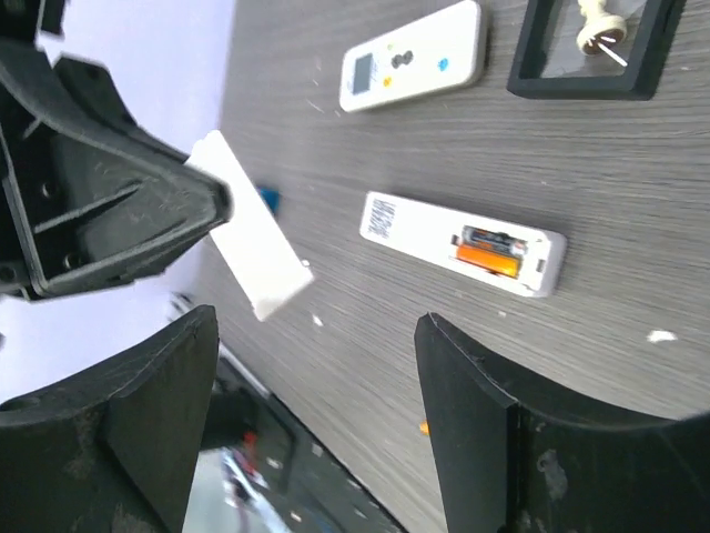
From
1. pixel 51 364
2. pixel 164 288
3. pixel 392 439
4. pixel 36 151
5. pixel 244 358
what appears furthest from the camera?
pixel 164 288

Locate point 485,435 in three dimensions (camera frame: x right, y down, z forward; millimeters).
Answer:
(24, 31, 89)

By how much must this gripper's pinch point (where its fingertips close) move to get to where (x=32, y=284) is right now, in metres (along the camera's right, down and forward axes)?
(-0.111, -0.010, 0.026)

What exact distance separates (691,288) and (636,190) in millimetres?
51

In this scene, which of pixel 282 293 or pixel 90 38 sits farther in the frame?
pixel 90 38

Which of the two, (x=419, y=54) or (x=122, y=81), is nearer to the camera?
(x=419, y=54)

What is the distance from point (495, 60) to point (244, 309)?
0.386 m

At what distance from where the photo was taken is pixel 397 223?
33.3cm

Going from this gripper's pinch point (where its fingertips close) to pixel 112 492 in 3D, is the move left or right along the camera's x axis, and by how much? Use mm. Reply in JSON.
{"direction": "left", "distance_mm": 27}

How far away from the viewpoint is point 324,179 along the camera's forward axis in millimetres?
444

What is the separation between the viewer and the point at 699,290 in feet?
0.702

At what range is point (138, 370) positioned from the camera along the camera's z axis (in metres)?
0.092

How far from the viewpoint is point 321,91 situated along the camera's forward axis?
45.5 cm

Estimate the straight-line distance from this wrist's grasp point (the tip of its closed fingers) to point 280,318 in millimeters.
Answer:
356

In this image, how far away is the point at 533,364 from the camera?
272mm

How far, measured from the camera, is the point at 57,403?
0.237 feet

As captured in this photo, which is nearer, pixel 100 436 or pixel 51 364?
pixel 100 436

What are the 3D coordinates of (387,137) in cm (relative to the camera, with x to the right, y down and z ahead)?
(2.5, -10.1, 37.8)

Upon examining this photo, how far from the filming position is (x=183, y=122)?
689mm

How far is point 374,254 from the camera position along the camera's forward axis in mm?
384

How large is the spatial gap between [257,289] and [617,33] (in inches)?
8.24

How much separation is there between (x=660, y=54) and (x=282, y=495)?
458mm

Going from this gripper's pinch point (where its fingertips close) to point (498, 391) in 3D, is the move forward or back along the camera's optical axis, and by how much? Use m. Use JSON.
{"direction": "back", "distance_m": 0.062}

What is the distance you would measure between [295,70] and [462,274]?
0.306 metres

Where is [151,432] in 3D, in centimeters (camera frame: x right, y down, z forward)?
(-4.0, 3.3, 9.2)

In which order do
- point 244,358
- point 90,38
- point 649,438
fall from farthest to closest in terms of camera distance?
1. point 90,38
2. point 244,358
3. point 649,438

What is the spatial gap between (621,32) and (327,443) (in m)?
0.358
